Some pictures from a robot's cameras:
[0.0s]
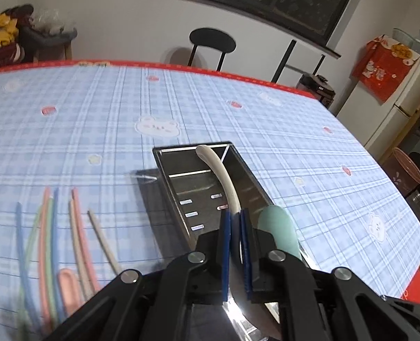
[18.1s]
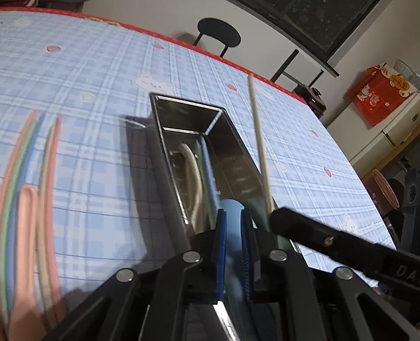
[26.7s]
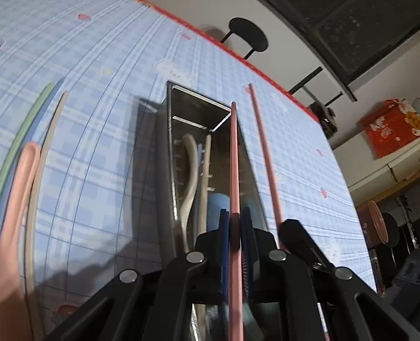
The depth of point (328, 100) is 147.3 centimetres.
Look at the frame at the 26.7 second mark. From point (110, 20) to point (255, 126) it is 32.1 centimetres.
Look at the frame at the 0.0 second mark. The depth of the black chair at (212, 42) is 94.3 centimetres.
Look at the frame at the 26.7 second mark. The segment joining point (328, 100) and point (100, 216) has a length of 179.4 centimetres.
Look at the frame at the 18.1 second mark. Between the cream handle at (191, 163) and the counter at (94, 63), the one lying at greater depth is the counter.
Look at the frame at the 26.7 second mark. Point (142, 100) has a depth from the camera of 22.8 centimetres.
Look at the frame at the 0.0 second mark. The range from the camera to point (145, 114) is 31.4 centimetres.
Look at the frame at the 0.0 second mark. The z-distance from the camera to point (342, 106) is 179.9 centimetres.
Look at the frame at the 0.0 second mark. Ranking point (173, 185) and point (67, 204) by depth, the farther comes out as point (173, 185).
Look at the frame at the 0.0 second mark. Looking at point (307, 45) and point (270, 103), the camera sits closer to point (270, 103).
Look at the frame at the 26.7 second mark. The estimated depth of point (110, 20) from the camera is 26.2 centimetres.
